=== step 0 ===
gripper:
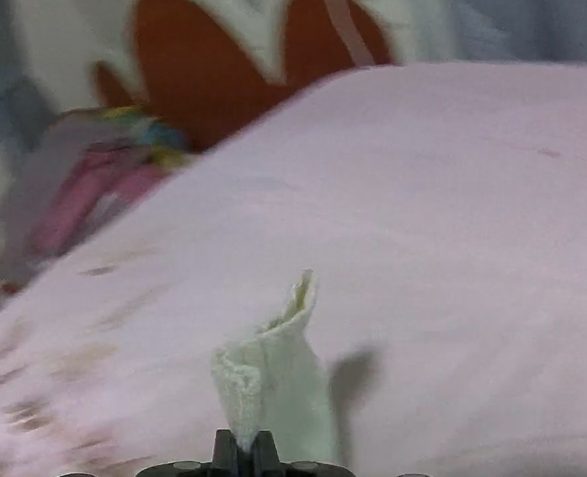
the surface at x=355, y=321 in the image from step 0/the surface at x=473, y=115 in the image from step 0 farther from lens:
surface at x=473, y=115 in the image from step 0
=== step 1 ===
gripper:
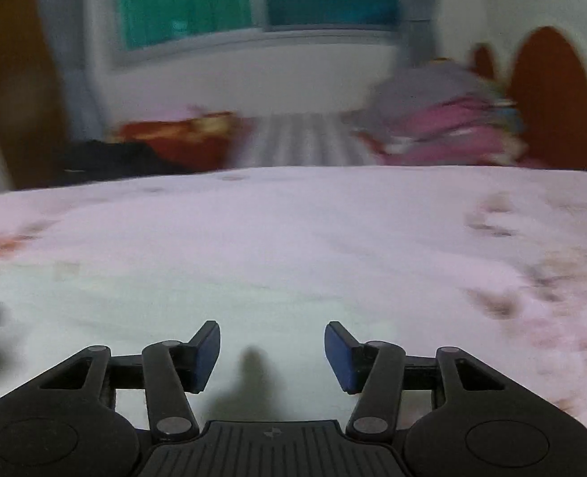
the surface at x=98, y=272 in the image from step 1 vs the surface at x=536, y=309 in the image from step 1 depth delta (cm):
5.4
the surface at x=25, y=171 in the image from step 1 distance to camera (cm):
173.2
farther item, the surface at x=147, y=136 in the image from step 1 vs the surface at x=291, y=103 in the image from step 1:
surface at x=291, y=103 in the image from step 1
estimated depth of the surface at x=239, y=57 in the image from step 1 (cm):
150.7
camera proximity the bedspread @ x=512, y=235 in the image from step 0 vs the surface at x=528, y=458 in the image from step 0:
surface at x=528, y=458 in the image from step 0
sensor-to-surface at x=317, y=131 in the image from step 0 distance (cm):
56.1
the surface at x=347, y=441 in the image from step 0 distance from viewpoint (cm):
20.6
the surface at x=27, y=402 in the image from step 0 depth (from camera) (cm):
31.4
